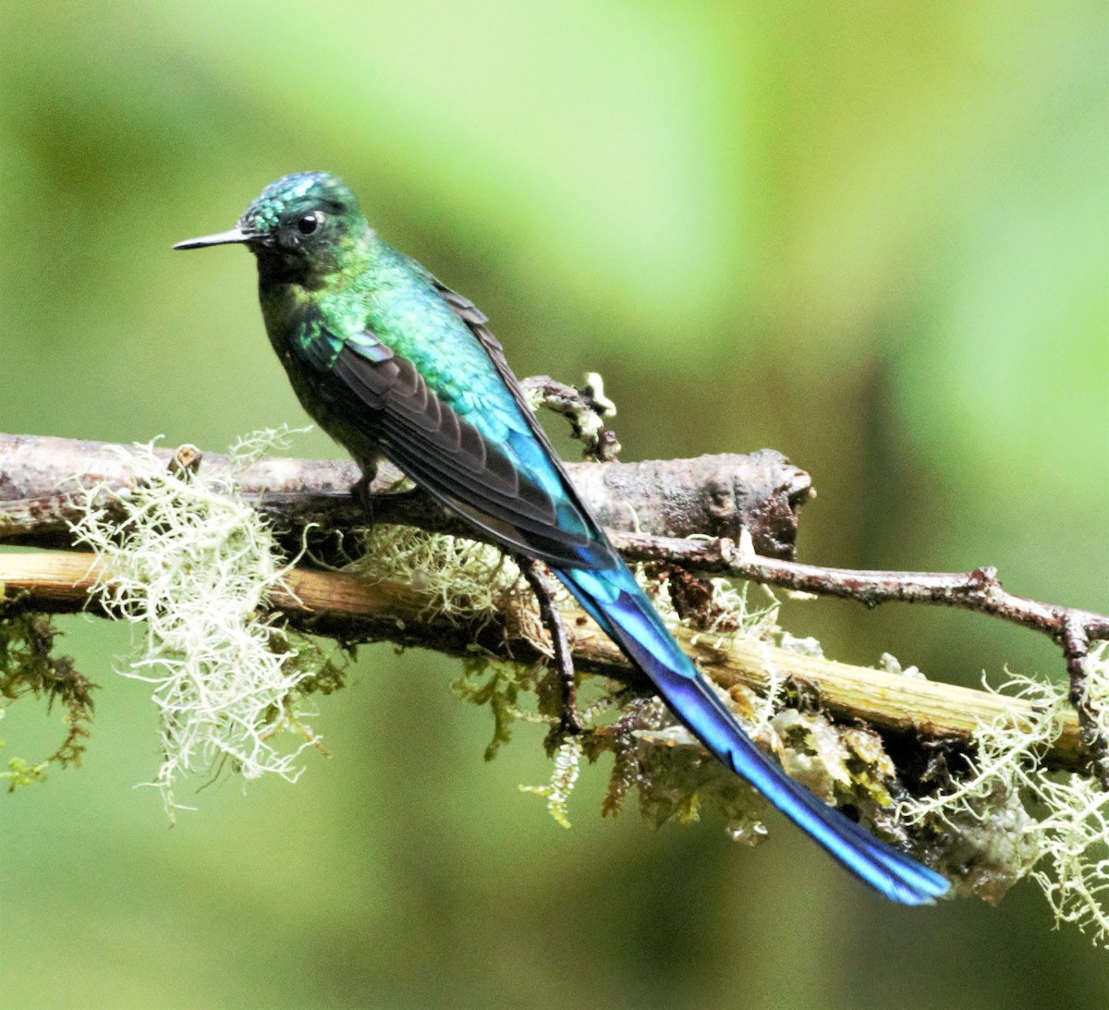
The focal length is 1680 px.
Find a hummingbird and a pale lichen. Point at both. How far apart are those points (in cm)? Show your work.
Hummingbird: at (484, 455), depth ≈ 27.8 cm
Pale lichen: at (203, 619), depth ≈ 27.9 cm
Gap in the image plane ≈ 5.4 cm
Depth gap = 27.9 - 27.8 = 0.1 cm
Straight-line distance = √(gap in the image plane² + depth gap²) = √(5.4² + 0.1²) = 5.4 cm
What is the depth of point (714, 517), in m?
0.305
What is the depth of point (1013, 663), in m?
0.385
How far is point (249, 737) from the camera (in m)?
0.285
